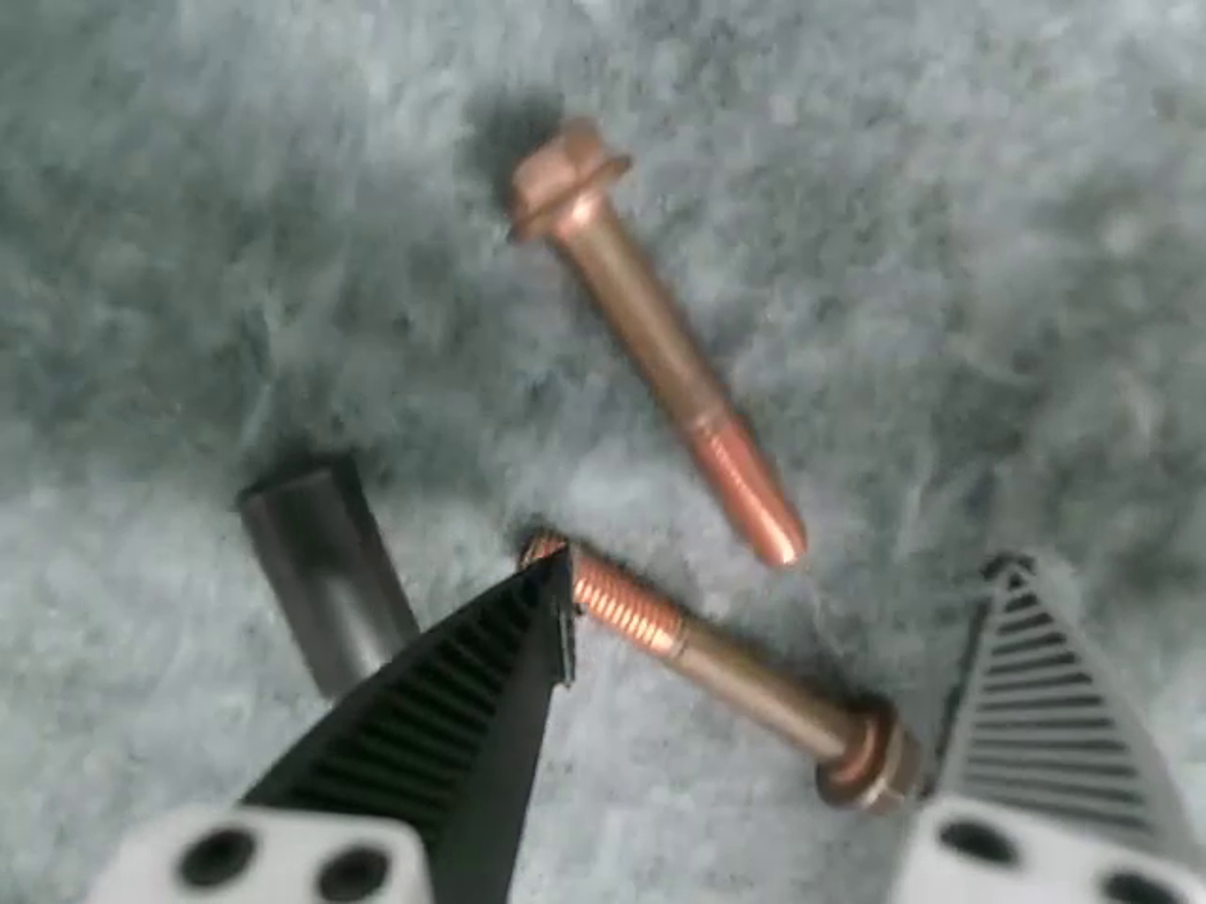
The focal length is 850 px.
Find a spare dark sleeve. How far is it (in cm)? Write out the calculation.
Position in the image: (330, 567)
Edges: (276, 595), (386, 552)
Size in the image = √((386 − 276)² + (595 − 552)²) = 118 px
Physical size ≈ 1.7 cm
Depth = focal length × physical size ÷ size in the image = 850 × 1.7 ÷ 118 = 12.2 cm
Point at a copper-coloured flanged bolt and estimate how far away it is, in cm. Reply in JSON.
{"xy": [707, 660], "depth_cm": 14.1}
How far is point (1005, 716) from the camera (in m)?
0.094
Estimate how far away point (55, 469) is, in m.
0.130
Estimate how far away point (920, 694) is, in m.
0.152
